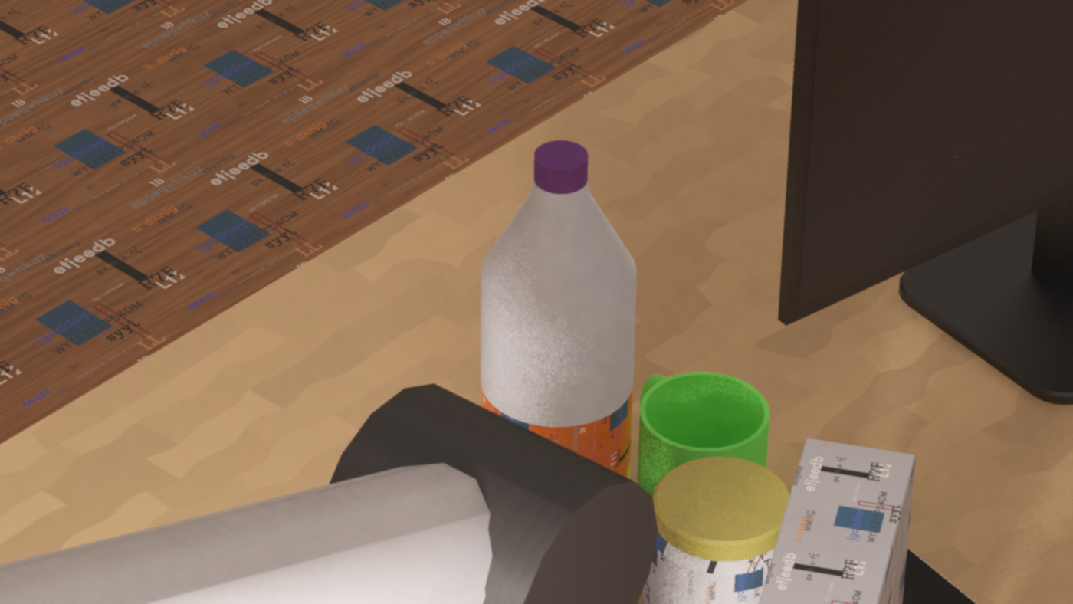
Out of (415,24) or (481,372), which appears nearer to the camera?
(481,372)

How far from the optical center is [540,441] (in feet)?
5.55

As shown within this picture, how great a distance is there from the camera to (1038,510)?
232.0cm

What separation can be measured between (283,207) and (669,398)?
5.146ft

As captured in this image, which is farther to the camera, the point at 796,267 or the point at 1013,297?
the point at 1013,297

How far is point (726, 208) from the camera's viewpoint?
2580 millimetres

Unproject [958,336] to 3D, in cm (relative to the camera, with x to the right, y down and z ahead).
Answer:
(27.5, 2.2, 245.4)

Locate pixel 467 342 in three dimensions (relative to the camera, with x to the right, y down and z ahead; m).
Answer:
(-0.045, 0.026, 2.453)

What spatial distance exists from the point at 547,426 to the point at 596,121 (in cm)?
57.1

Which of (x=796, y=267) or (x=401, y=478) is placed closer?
(x=401, y=478)

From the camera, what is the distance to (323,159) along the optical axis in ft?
12.69

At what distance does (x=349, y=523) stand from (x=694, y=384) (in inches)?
27.72

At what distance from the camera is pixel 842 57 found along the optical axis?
7.270 ft

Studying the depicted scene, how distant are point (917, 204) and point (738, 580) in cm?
32.7

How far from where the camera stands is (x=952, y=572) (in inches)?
89.45

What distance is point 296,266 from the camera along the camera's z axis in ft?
12.18

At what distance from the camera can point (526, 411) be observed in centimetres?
212.9
